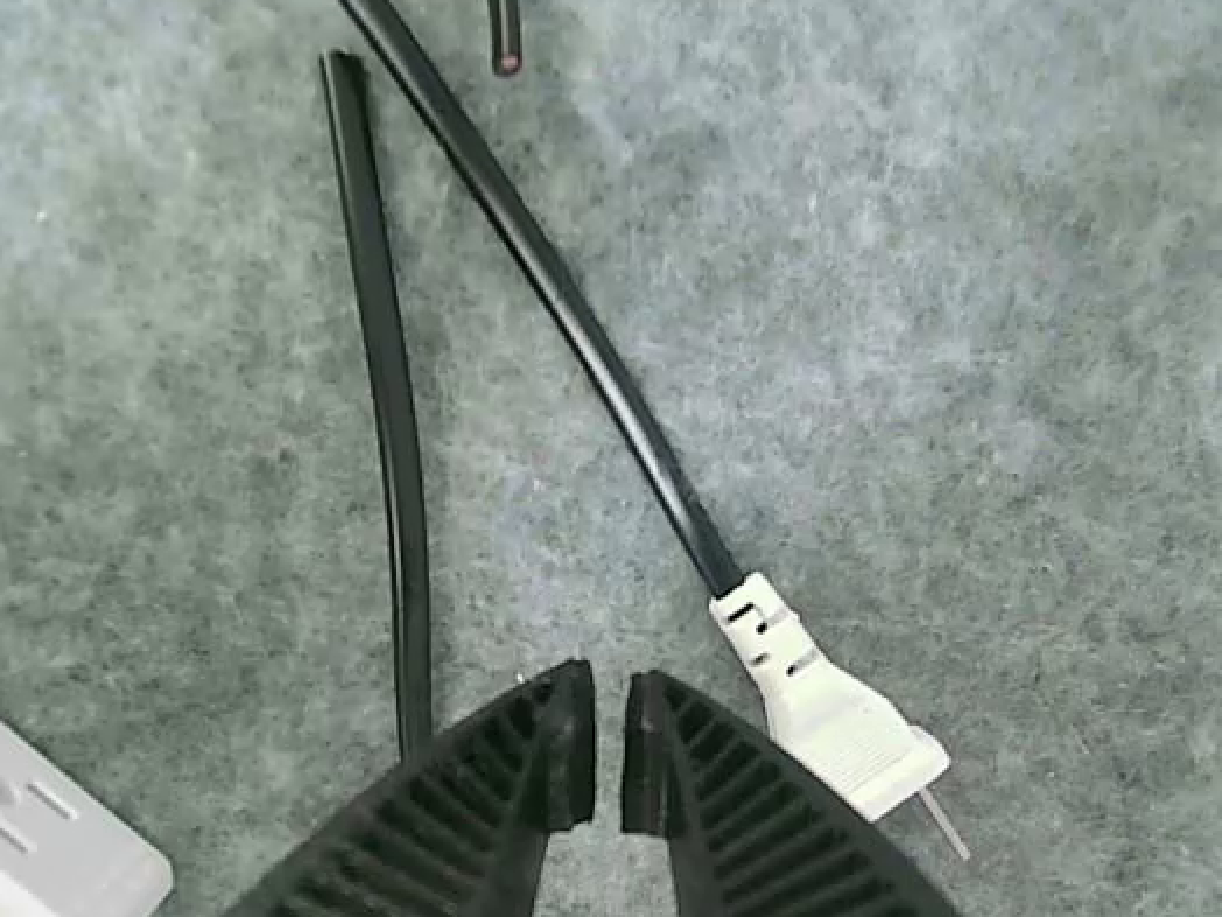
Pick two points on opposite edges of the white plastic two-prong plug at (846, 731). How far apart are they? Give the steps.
Physical span ≈ 5.3 cm
Opposite edges: (711, 604), (964, 842)
Apparent span = √((964 - 711)² + (842 - 604)²) = 347 px
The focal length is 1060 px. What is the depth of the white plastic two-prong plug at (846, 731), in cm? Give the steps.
Distance = focal length × physical span / apparent span = 1060 × 5.3 / 347 = 16.2 cm
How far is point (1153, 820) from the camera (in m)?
0.173
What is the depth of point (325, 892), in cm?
9.0
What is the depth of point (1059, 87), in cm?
15.8
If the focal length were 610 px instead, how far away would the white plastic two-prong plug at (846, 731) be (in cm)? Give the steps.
Distance = focal length × physical span / apparent span = 610 × 5.3 / 347 = 9.3 cm
